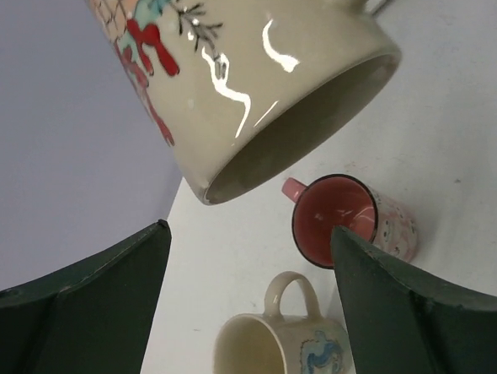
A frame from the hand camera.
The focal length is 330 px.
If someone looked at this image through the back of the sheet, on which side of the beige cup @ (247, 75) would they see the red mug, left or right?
left

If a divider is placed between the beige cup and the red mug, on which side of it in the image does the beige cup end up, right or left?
left

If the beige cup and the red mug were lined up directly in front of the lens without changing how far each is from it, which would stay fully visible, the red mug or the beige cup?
the beige cup

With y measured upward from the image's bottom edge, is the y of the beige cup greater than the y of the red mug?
yes

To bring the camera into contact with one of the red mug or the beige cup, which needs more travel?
the red mug

